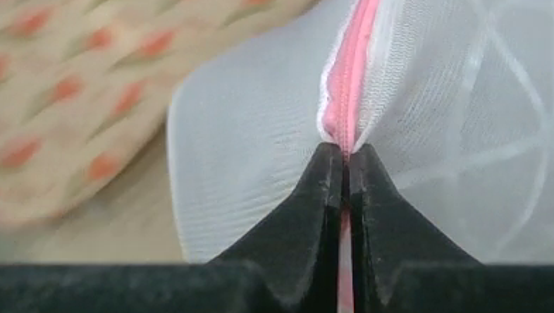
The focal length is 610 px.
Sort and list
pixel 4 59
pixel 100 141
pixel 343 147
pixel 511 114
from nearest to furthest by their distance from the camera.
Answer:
pixel 343 147
pixel 511 114
pixel 100 141
pixel 4 59

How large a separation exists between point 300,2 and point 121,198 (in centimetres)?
18.8

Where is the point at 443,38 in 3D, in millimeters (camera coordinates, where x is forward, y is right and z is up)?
(152, 43, 30)

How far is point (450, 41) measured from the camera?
6.01 inches

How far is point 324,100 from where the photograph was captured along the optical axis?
0.149m

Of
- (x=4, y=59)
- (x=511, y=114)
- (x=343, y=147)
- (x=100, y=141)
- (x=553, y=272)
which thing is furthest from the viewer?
(x=4, y=59)

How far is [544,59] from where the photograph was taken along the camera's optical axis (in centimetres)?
16.4

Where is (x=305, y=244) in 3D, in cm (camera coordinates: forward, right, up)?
(8.7, 0.4, -1.2)

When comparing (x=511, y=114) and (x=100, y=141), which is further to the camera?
(x=100, y=141)

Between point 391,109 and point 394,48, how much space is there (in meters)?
0.015

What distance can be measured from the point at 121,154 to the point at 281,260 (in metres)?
0.357

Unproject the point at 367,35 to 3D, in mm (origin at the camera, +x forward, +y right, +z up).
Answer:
(142, 22, 29)

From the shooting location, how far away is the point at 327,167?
4.87 inches

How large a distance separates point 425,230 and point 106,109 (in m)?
0.384

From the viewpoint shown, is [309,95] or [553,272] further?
[309,95]

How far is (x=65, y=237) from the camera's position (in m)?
0.454

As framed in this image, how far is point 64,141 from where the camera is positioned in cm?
44.6

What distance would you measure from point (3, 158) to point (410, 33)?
37.5cm

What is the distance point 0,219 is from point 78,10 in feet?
0.525

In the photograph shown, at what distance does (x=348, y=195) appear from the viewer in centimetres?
11.2

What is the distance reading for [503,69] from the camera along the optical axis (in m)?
0.160

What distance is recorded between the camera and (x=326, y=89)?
14.9 centimetres
